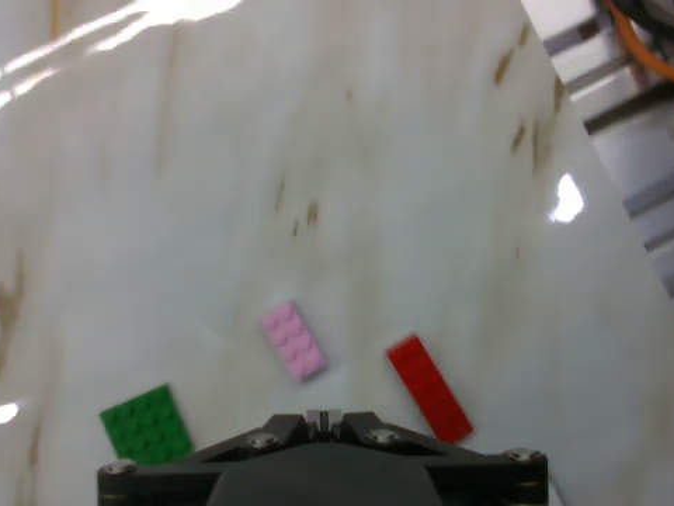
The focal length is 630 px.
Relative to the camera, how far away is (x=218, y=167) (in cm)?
28.8

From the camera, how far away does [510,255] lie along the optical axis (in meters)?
0.290

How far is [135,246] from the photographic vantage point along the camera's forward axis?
0.945 feet

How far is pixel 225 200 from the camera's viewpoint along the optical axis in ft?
0.945

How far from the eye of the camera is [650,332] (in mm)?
291

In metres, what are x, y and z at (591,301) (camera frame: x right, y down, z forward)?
(0.116, 0.022, 0.291)

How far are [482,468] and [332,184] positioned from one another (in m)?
0.183

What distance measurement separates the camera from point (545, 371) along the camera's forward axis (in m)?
0.291

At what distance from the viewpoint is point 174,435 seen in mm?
285

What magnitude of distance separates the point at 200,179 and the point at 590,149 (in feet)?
0.584

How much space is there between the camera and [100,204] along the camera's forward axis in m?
0.288

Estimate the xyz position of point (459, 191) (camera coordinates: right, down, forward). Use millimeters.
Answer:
(56, -28, 289)

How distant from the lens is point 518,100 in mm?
288

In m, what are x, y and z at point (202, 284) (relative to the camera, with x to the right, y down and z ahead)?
(-0.061, 0.014, 0.289)

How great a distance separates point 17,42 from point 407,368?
0.228 metres

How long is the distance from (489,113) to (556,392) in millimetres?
131

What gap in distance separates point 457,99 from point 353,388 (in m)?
0.140

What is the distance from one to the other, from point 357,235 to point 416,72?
78 millimetres
